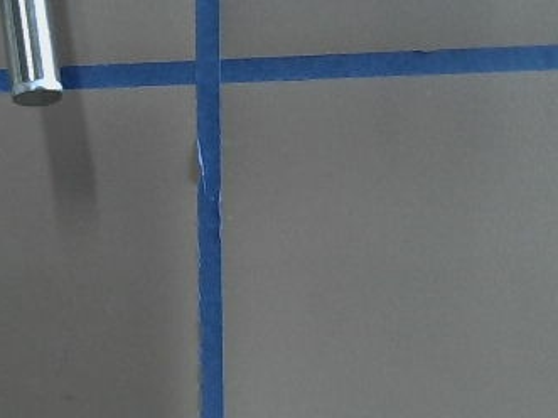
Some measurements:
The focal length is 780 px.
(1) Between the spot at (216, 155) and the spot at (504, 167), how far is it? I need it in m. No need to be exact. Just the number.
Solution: 0.12
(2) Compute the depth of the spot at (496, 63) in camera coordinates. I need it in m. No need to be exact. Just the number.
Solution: 0.33
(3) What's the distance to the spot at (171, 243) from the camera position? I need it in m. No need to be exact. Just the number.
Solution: 0.33
